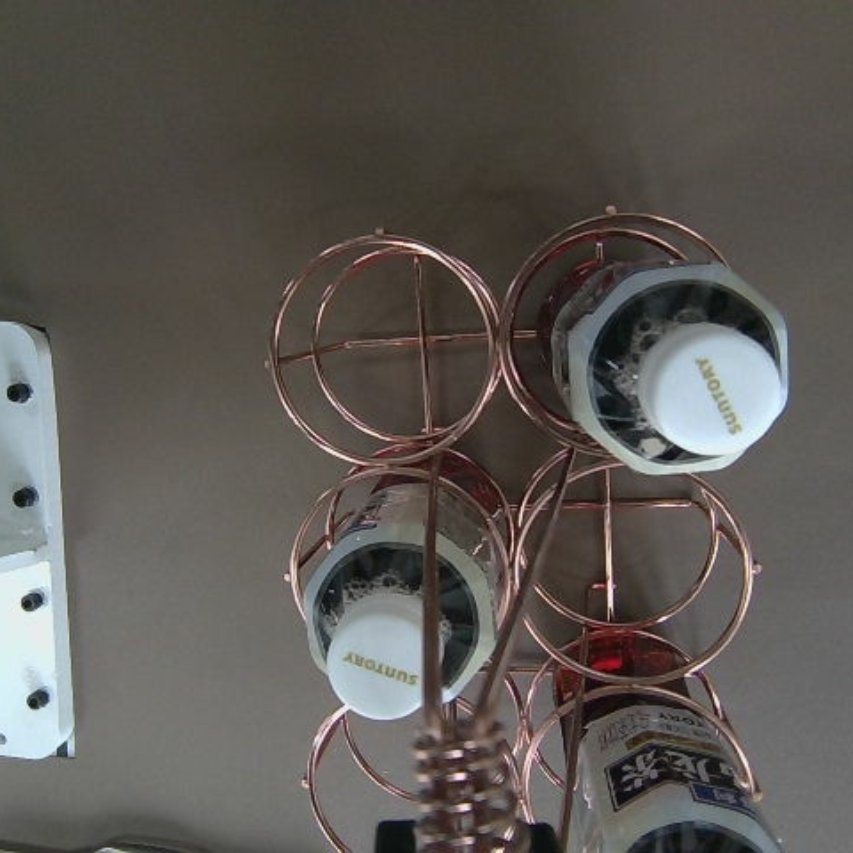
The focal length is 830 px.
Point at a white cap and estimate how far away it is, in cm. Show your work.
Pixel: (709, 386)
Edge pixels: (657, 341), (761, 436)
Span in the image = √((761 − 657)² + (436 − 341)²) = 141 px
Real span ≈ 3.3 cm
Distance = focal length × real span ÷ span in the image = 830 × 3.3 ÷ 141 = 19.4 cm
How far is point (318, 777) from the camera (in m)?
0.471
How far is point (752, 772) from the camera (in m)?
0.418
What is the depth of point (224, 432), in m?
0.456
